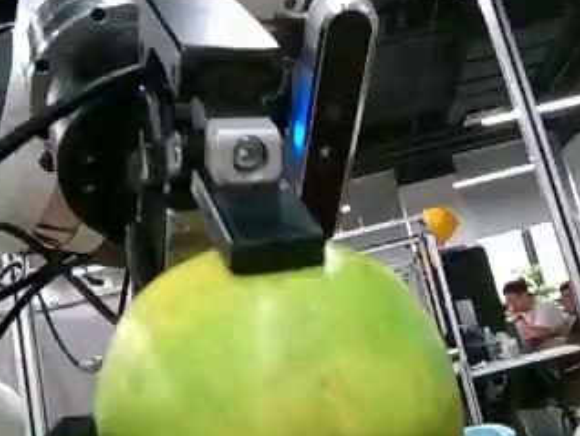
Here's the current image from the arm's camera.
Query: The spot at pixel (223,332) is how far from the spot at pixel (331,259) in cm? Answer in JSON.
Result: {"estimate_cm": 2.7}
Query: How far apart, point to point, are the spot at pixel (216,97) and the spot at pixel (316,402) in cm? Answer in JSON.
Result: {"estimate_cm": 7.7}
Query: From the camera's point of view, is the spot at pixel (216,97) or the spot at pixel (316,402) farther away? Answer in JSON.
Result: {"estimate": "spot at pixel (216,97)"}
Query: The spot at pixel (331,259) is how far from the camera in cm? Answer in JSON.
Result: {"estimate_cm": 13.7}
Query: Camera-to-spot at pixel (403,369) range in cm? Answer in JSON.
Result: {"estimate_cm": 12.1}
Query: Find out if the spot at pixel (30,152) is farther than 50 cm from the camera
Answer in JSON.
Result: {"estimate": false}
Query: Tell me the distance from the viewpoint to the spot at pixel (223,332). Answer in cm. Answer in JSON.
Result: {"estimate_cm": 12.1}
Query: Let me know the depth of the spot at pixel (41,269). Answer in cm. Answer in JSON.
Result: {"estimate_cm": 39.1}
